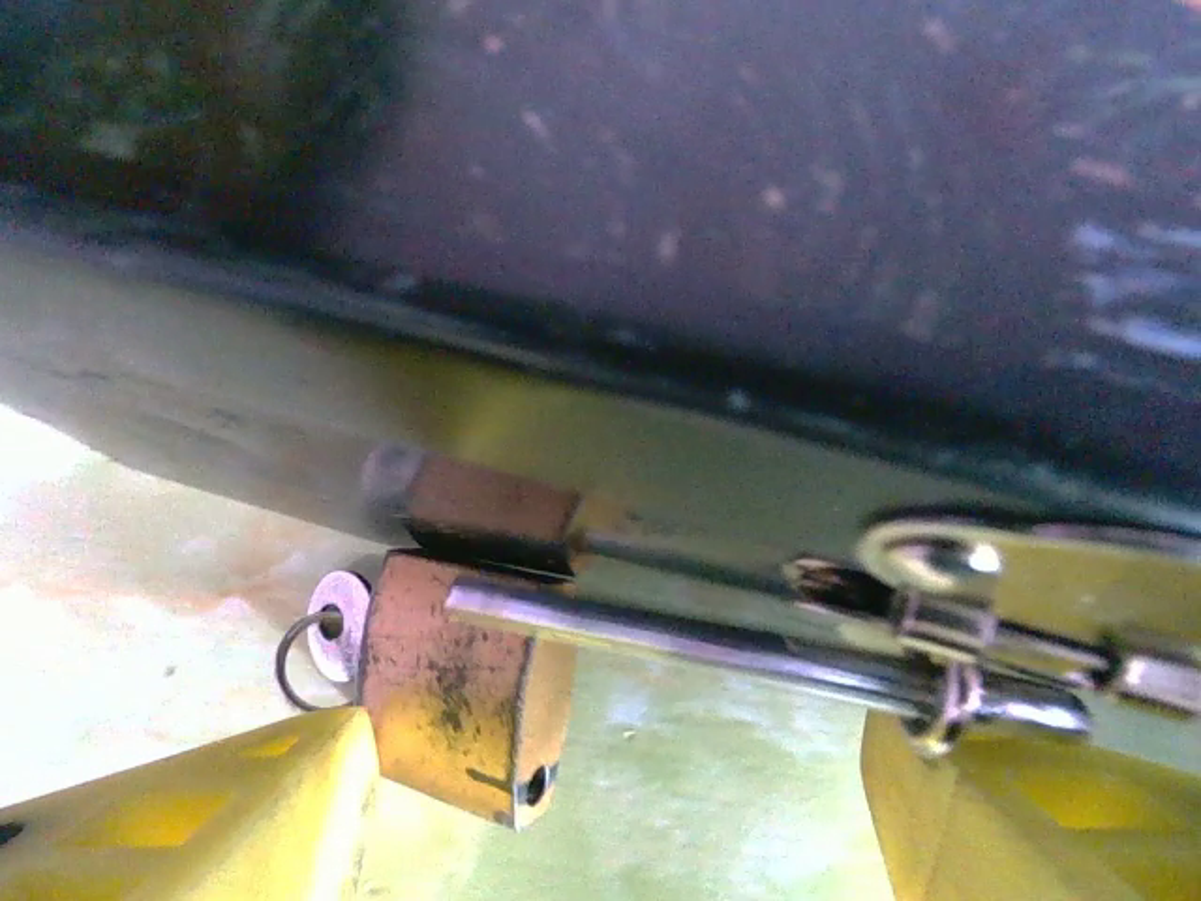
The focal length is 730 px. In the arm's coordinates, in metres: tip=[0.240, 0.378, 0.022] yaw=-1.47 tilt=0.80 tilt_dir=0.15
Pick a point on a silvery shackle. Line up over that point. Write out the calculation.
Silvery shackle: pixel (714, 646)
Where the gripper would land: (623, 737)
Offset right in the image ~ 0.011 m
Offset up in the image ~ 0.008 m
Image right, in the arm's axes = (cos(yaw), sin(yaw)) = (cos(-1.47), sin(-1.47)) = (0.101, -0.995)
Image up, in the arm's axes = (-sin(yaw), cos(yaw)) = (0.995, 0.101)
Move = offset right * image right + offset up * image up = 0.011 * (0.101, -0.995) + 0.008 * (0.995, 0.101) = (0.009, -0.010) m
Goal = tip + move = (0.240, 0.378) + (0.009, -0.010) = (0.249, 0.368) m
Distance to move = sqrt(0.009**2 + (-0.010)**2) = 0.013 m
Lined up already (within 0.02 m)? 0.013 < 0.02, so yes
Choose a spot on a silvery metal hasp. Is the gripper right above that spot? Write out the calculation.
Silvery metal hasp: pixel (948, 620)
Where the gripper would land: (623, 737)
Offset right in the image ~ 0.026 m
Offset up in the image ~ 0.007 m
Image right, in the arm's axes = (cos(yaw), sin(yaw)) = (cos(-1.47), sin(-1.47)) = (0.101, -0.995)
Image up, in the arm's axes = (-sin(yaw), cos(yaw)) = (0.995, 0.101)
Move = offset right * image right + offset up * image up = 0.026 * (0.101, -0.995) + 0.007 * (0.995, 0.101) = (0.010, -0.025) m
Goal = tip + move = (0.240, 0.378) + (0.010, -0.025) = (0.250, 0.353) m
Distance to move = sqrt(0.010**2 + (-0.025)**2) = 0.027 m
Lined up (within 0.02 m)? 0.027 >= 0.02, so no
